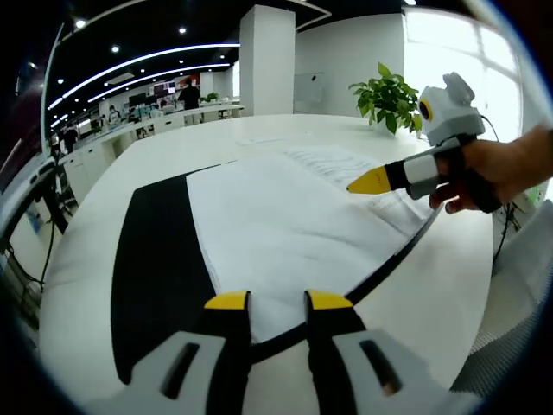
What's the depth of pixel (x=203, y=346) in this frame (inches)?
That's 2.0 inches.

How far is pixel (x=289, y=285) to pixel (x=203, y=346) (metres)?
That's roughly 0.089 metres.

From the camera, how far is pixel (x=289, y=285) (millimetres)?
About 131 millimetres from the camera.

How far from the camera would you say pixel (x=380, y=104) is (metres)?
0.647 metres or so.

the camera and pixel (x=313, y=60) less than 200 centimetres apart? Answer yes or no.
No.

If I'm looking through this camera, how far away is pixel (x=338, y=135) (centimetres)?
That's 58.4 centimetres.

